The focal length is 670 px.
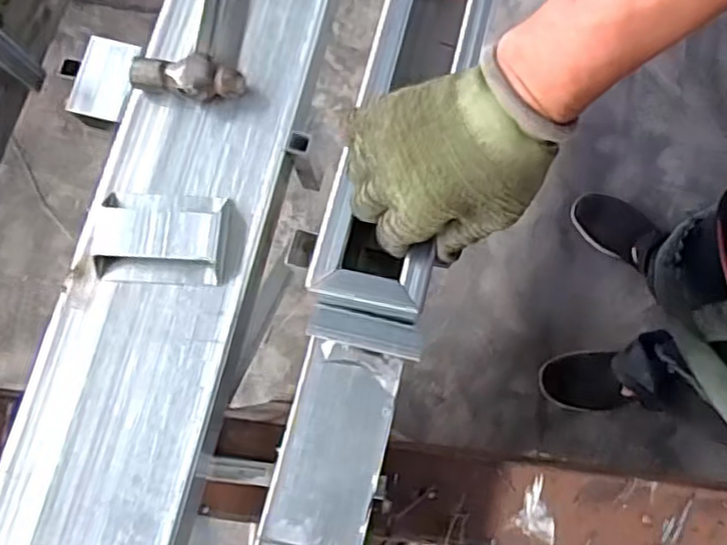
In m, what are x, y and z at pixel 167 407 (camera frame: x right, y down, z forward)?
(-0.153, 0.106, 0.578)

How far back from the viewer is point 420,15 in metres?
0.59

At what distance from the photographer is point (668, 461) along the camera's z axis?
4.139 feet

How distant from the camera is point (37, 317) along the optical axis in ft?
4.26

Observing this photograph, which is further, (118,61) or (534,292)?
(534,292)

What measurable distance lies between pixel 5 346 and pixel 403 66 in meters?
1.02

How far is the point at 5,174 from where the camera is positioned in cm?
132.2

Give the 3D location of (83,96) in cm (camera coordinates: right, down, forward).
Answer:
(-25.0, -16.3, 63.4)

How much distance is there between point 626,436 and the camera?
1268mm

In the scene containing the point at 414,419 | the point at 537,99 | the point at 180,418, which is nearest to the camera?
the point at 537,99

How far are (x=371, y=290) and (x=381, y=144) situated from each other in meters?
0.10

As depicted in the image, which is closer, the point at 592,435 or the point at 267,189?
the point at 267,189

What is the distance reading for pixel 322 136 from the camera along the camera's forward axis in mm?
1330

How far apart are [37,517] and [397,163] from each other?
0.40m

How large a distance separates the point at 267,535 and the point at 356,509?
0.07 metres

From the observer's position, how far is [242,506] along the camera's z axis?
620mm

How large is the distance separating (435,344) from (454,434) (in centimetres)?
16.9

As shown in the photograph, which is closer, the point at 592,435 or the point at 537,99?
the point at 537,99

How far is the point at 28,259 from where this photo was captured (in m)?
1.30

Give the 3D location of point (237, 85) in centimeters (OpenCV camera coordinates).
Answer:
(-10.7, -16.7, 59.7)

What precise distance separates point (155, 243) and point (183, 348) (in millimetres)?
90

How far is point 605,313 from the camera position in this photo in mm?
1304

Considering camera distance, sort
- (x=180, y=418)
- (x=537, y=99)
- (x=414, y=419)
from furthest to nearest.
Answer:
1. (x=414, y=419)
2. (x=180, y=418)
3. (x=537, y=99)
